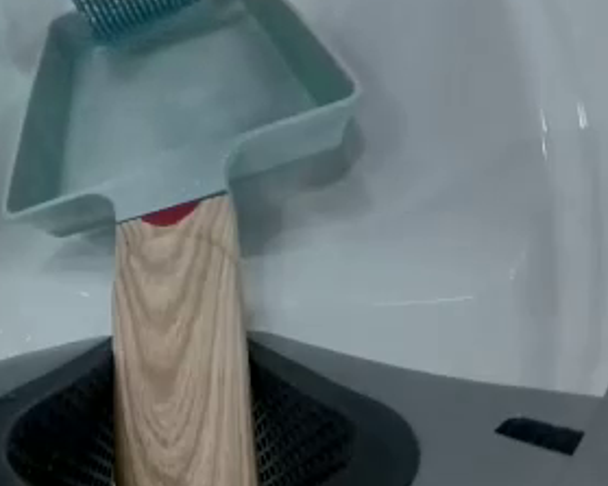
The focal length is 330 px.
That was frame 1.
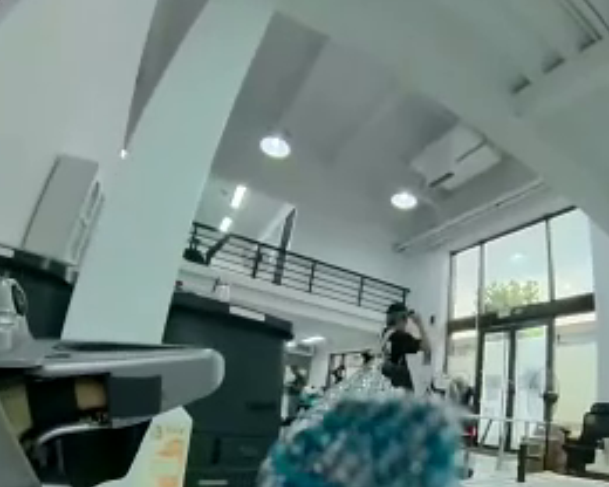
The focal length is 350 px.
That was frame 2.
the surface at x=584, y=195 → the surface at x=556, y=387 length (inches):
134.9
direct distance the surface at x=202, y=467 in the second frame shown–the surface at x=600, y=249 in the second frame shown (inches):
214.8
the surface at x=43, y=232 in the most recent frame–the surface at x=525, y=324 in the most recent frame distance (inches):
236.8
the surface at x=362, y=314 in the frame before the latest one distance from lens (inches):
5.6
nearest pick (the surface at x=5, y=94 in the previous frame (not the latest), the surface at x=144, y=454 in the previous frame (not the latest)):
surface at x=144, y=454 in the previous frame (not the latest)
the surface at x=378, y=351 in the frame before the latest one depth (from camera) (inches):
5.5
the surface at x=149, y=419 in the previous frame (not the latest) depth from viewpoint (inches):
3.4
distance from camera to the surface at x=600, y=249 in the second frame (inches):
156.7
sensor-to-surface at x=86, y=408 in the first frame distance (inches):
2.9
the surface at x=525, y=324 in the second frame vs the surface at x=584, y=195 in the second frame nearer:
surface at x=584, y=195 in the second frame
